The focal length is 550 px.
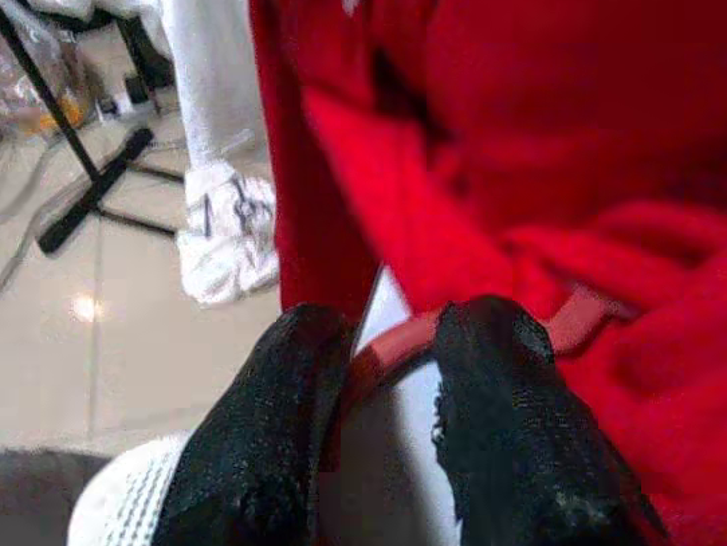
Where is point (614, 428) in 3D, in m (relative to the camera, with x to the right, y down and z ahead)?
(0.040, 0.025, 0.087)

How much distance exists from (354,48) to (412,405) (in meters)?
0.10

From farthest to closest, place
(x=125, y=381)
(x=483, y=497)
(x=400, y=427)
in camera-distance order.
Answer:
1. (x=125, y=381)
2. (x=400, y=427)
3. (x=483, y=497)

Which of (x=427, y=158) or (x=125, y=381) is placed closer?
(x=427, y=158)

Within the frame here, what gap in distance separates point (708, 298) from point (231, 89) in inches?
26.94

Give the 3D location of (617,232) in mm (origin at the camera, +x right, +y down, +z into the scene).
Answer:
(48, -8, 104)

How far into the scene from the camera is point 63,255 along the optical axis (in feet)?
3.54

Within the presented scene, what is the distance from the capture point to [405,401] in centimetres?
9.7

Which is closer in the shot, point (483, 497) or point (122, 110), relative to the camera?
point (483, 497)

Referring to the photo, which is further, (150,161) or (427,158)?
(150,161)

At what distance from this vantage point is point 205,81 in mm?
648

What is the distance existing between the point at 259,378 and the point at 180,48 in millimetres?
635

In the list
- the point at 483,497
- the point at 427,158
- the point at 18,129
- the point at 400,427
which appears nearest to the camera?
the point at 483,497

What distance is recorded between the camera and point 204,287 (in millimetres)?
994

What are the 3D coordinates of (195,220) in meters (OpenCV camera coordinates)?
(-0.351, -0.110, 1.102)

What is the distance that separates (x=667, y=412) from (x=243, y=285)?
945mm

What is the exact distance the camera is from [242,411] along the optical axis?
6.5 cm

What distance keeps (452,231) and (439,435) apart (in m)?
0.06

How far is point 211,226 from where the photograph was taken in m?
1.07

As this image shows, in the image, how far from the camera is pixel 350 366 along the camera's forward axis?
0.10 meters

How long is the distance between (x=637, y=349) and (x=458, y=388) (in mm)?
35

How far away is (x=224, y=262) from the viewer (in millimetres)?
1007

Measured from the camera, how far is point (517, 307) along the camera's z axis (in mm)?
88
